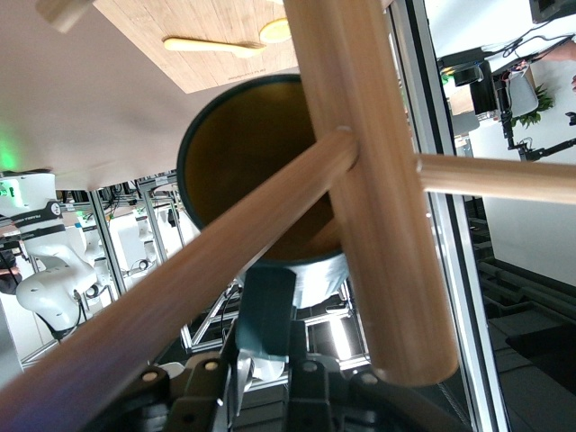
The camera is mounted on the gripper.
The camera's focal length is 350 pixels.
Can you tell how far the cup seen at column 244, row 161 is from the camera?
The cup seen at column 244, row 161 sits about 0.162 metres away.

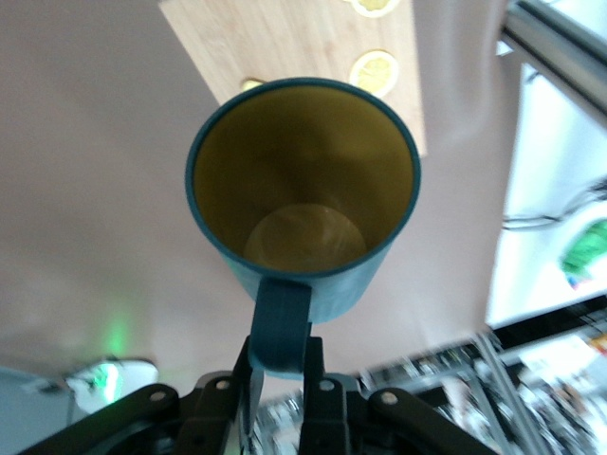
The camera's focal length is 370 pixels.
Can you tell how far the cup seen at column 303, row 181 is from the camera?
The cup seen at column 303, row 181 sits about 0.181 metres away.

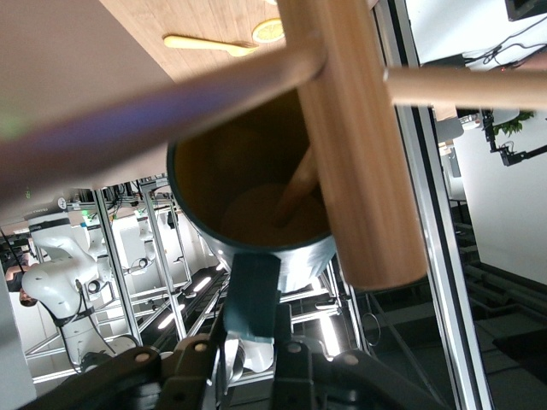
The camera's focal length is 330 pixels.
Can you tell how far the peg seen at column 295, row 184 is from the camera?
The peg seen at column 295, row 184 sits about 0.136 metres away.

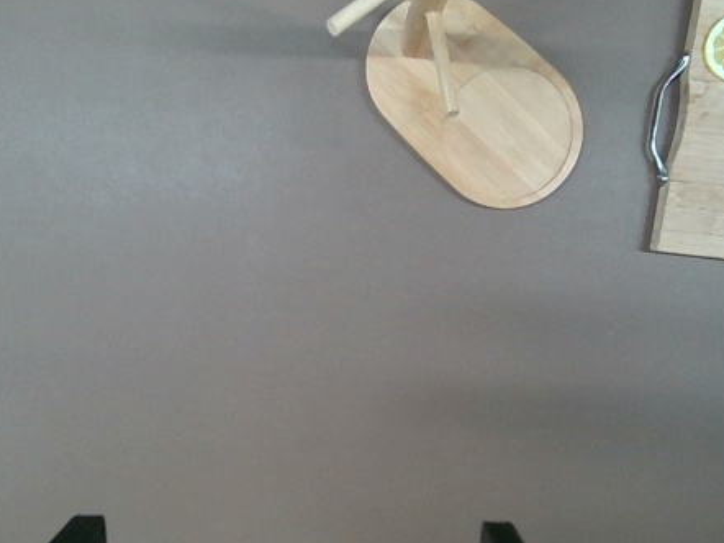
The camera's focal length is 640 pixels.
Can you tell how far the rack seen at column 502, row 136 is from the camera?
The rack seen at column 502, row 136 sits about 0.595 metres away.

